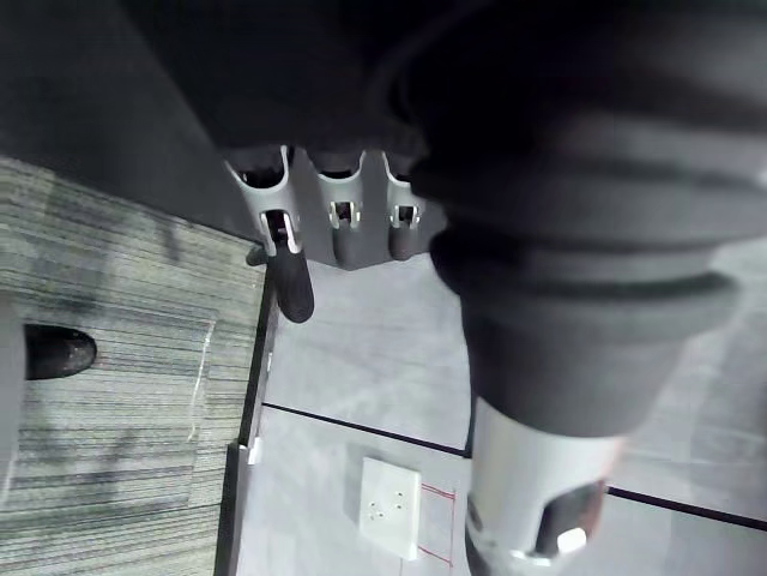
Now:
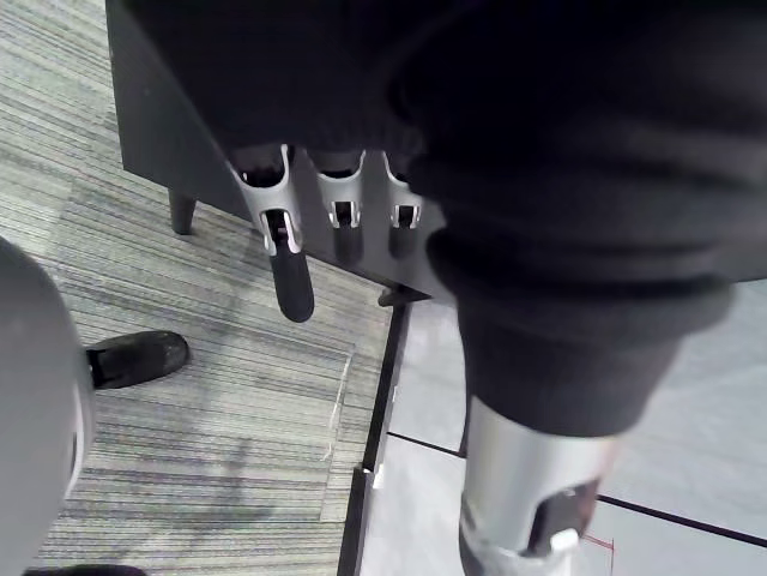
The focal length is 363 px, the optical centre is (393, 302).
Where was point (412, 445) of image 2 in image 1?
[287, 414]
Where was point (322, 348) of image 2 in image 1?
[175, 318]
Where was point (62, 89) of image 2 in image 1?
out of view
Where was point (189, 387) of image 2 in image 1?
out of view
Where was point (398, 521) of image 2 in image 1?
[274, 494]
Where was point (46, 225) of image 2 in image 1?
out of view
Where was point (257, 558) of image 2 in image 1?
[108, 558]
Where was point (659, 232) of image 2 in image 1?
on the gripper
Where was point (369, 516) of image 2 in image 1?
[247, 492]
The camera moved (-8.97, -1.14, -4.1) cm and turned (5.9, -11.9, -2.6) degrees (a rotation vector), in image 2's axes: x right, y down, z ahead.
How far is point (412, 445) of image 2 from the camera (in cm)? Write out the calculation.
Same point in image 1: (287, 414)
Lens distortion: small
Without the rotation = (287, 414) rotated by (-5.9, 11.9, 2.6) degrees = (357, 448)
Disparity in x = 357 − 412 = -55 px
Pixels from centre = 357 − 393 = -36 px
Depth = (focal length × move right − pixels from centre × move ahead) ÷ disparity = (363 × (-8.97) − (-36) × (-4.1)) ÷ (-55) = (-3256.11 − 147.6) ÷ (-55) = -3403.71 ÷ (-55) = 61.9 cm
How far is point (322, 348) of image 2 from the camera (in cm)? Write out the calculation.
Same point in image 1: (175, 318)
Lens distortion: small
Without the rotation = (175, 318) rotated by (-5.9, 11.9, 2.6) degrees = (265, 345)
Disparity in x = 265 − 322 = -57 px
Pixels from centre = 265 − 393 = -128 px
Depth = (focal length × move right − pixels from centre × move ahead) ÷ disparity = (363 × (-8.97) − (-128) × (-4.1)) ÷ (-57) = (-3256.11 − 524.8) ÷ (-57) = -3780.91 ÷ (-57) = 66.3 cm
